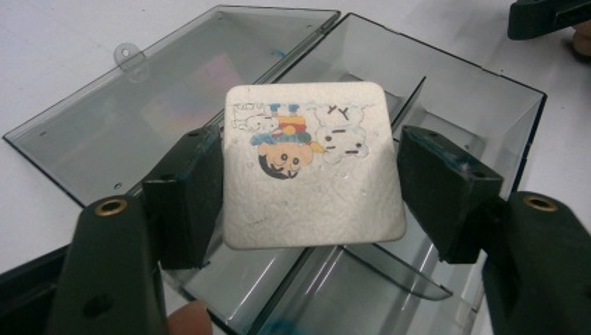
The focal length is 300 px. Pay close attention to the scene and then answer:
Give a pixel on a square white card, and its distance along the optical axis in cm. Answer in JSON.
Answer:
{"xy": [314, 168], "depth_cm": 9.8}

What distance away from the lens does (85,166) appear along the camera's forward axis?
175 millimetres

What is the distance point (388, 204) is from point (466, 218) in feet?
0.085

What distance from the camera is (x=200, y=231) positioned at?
76mm

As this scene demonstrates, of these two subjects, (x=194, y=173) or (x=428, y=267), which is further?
(x=428, y=267)

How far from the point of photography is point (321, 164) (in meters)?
0.099

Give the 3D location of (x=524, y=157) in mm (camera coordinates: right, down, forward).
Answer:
(104, -5, 137)

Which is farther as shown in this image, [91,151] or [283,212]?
[91,151]

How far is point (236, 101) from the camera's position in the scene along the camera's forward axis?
0.107 metres

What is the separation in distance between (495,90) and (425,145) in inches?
4.80

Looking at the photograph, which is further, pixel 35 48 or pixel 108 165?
pixel 35 48

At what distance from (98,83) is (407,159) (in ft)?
0.713

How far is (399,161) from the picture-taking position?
0.099 m

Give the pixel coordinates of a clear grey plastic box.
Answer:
[446,91]

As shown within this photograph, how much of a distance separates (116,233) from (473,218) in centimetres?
8.0

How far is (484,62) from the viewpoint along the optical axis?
245 millimetres

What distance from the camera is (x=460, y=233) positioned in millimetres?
73

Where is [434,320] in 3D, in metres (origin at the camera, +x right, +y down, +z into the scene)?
(0.065, 0.071, 0.140)

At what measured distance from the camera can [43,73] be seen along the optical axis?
0.214 metres
